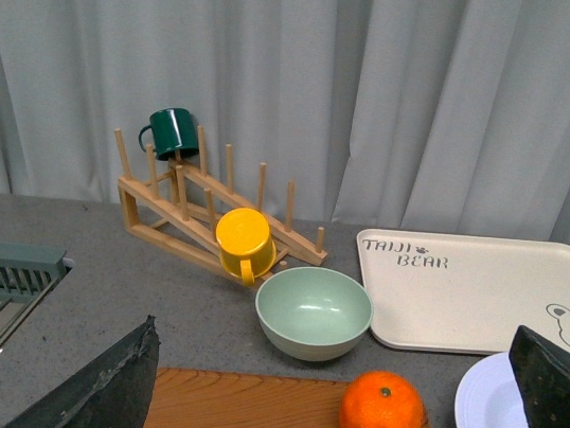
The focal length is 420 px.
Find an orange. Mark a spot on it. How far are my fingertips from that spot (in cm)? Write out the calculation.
Where the fingertips would meet: at (334, 337), depth ≈ 10.2 cm
Orange: at (380, 416), depth ≈ 34.7 cm
Ahead = object depth − fingertip depth = 34.7 − 10.2 = 24.5 cm
Right of the fingertips ≈ 6.3 cm
Down from the fingertips ≈ 11.0 cm
Total distance = √(ahead² + right² + down²) = √(24.5² + 6.3² + 11.0²) = 27.6 cm
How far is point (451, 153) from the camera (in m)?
0.68
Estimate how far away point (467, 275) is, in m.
0.66
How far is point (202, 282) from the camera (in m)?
0.61
